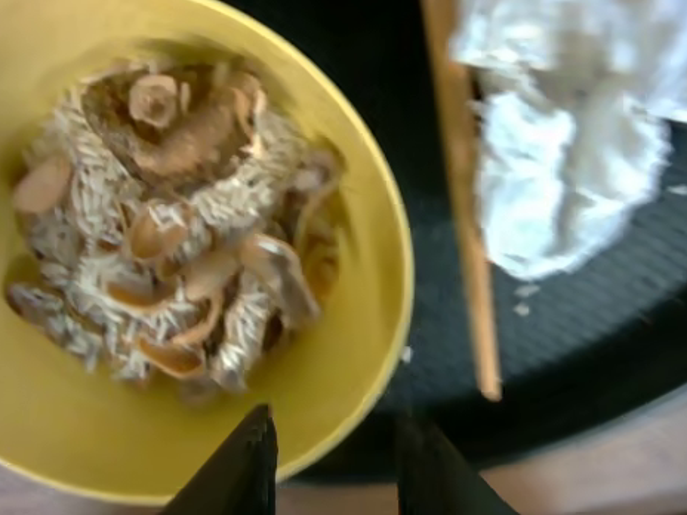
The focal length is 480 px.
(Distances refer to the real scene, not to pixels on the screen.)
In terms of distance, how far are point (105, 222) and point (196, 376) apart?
46 mm

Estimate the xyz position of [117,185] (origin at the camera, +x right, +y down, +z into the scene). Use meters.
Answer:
(-0.056, -0.018, 0.119)

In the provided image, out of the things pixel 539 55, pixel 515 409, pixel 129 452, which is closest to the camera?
pixel 539 55

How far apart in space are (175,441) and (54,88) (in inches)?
3.65

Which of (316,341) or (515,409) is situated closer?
(316,341)

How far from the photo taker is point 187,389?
0.131m

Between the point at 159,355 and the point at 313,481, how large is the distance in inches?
3.01

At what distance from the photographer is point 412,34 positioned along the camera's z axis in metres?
0.131

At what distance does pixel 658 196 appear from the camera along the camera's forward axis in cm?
15.0

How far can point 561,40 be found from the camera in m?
0.099

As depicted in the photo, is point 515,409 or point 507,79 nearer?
point 507,79

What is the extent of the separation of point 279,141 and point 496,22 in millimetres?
55

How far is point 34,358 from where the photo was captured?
0.412 ft

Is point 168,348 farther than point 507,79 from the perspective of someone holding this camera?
Yes

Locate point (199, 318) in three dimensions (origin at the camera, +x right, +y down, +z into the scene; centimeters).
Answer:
(-3.7, 1.6, 12.4)

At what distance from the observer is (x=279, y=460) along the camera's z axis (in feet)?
0.365

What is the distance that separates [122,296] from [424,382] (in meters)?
0.105

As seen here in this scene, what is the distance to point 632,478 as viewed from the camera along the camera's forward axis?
19.7 cm

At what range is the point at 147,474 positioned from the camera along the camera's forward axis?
0.119m

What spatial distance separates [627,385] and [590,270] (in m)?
0.042

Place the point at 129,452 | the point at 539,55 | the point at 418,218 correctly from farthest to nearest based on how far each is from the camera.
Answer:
the point at 418,218
the point at 129,452
the point at 539,55

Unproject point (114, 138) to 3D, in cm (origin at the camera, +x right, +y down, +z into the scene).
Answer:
(-5.6, -2.9, 11.7)

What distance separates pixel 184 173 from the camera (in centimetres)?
11.8
